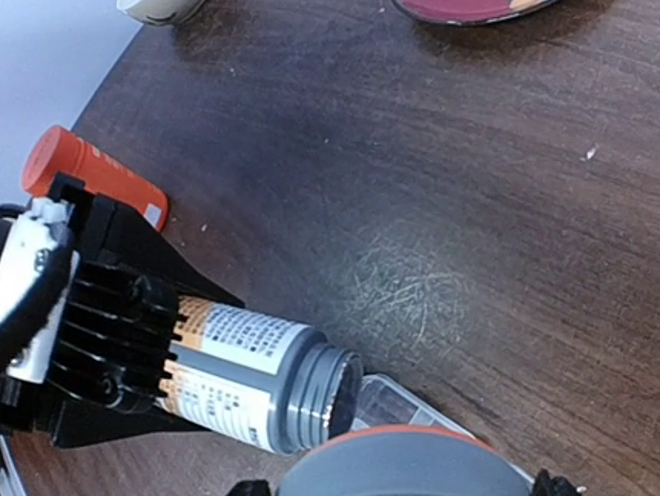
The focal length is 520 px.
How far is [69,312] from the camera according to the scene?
116 mm

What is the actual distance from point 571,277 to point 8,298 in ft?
0.689

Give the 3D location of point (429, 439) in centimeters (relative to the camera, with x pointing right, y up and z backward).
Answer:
(1.5, -3.1, -7.9)

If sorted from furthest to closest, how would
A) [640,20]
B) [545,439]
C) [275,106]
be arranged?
1. [275,106]
2. [640,20]
3. [545,439]

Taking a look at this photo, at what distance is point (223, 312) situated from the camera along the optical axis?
0.202m

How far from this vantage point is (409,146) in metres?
0.285

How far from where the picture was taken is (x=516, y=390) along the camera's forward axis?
20.2 cm

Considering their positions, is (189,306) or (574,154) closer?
(189,306)

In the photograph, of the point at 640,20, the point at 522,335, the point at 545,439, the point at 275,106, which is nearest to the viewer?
the point at 545,439

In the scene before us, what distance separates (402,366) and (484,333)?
4.1 cm

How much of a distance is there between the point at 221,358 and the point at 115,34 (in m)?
0.613

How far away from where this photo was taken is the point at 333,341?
0.262 metres

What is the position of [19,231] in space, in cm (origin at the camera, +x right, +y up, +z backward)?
(-9.0, 0.4, -13.2)

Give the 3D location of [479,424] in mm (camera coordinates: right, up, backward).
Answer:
(62, -75, -206)

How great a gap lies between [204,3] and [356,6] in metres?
0.242

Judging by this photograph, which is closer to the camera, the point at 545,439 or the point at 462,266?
the point at 545,439

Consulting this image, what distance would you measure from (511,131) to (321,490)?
0.732 ft

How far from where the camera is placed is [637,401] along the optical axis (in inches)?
6.79

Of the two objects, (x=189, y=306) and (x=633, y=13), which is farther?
(x=633, y=13)

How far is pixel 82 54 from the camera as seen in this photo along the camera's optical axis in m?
0.615

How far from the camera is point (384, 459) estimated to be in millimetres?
76

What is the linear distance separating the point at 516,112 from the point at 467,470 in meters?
0.222

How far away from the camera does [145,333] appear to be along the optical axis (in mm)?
121
